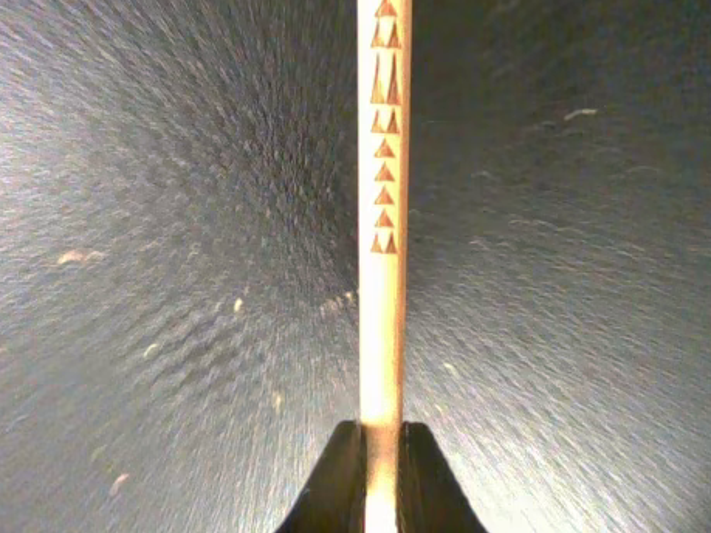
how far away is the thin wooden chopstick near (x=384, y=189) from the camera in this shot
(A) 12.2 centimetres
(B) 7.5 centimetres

(B)

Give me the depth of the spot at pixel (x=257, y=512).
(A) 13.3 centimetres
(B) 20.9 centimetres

(A)

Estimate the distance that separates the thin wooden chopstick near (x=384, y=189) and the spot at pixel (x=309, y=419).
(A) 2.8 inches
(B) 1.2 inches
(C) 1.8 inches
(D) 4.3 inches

(A)

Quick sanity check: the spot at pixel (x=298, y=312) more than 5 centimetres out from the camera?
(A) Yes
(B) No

(A)

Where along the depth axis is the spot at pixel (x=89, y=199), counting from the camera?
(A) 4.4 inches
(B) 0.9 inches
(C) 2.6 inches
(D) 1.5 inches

(A)

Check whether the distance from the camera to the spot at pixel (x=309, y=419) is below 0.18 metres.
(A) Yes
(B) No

(A)

